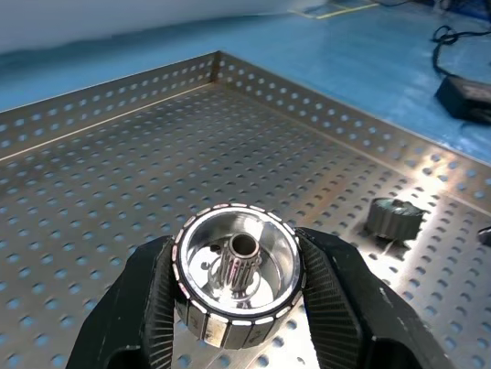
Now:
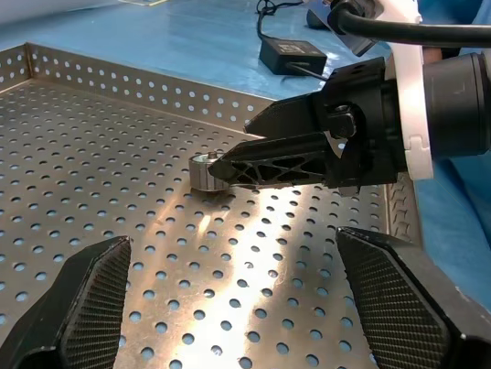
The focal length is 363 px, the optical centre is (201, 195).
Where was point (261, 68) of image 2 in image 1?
[435, 107]
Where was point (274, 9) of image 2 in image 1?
[455, 38]
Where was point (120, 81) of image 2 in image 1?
[298, 102]
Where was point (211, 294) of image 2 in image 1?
hidden
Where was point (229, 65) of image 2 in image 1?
[401, 98]
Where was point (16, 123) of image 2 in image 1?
[202, 124]
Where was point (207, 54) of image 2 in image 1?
[376, 82]
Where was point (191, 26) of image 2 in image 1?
[359, 47]
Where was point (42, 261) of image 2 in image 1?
hidden
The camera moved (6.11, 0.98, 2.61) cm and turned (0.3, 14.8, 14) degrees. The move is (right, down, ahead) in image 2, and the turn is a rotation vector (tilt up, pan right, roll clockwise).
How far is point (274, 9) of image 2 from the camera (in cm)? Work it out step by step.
Match in image 1: (455, 38)
Lens distortion: too large to triangulate
Depth by eye ≈ 83.9 cm
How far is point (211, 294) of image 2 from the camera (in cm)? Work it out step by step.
Match in image 1: hidden, so can't triangulate
Depth by eye ≈ 20.0 cm
